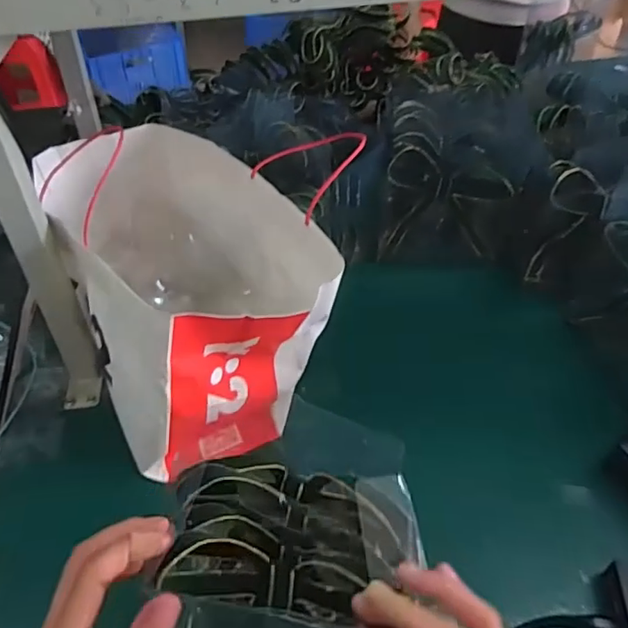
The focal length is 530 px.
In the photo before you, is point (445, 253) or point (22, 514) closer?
point (22, 514)

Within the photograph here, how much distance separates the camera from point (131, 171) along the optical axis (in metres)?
0.673

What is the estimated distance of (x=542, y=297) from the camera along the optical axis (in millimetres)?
779

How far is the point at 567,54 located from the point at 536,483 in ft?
2.851

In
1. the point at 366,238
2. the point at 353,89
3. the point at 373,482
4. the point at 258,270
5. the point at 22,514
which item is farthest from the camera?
the point at 353,89

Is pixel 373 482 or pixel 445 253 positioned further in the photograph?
pixel 445 253

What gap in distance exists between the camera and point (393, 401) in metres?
0.898

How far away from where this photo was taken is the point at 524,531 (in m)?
0.829

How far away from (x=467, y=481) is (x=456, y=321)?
0.235 metres

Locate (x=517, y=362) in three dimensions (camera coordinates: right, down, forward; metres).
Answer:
(0.292, 0.058, 0.824)

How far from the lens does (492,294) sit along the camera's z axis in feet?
2.685

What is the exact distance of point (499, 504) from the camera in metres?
0.848

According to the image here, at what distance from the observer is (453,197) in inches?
30.37

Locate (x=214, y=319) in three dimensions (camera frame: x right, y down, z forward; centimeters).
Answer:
(-8.8, 0.1, 46.2)

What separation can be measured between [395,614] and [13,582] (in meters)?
0.392

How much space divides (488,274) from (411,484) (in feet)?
1.125

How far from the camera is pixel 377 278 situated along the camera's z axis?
2.839ft

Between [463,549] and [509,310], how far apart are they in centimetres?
35.1

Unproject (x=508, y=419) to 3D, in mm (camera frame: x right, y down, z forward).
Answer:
(280, 142, 842)

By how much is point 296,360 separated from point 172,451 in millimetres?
159

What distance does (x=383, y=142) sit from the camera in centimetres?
70.2

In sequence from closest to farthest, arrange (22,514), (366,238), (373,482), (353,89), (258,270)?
(373,482) → (22,514) → (258,270) → (366,238) → (353,89)

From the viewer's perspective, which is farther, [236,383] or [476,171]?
[476,171]
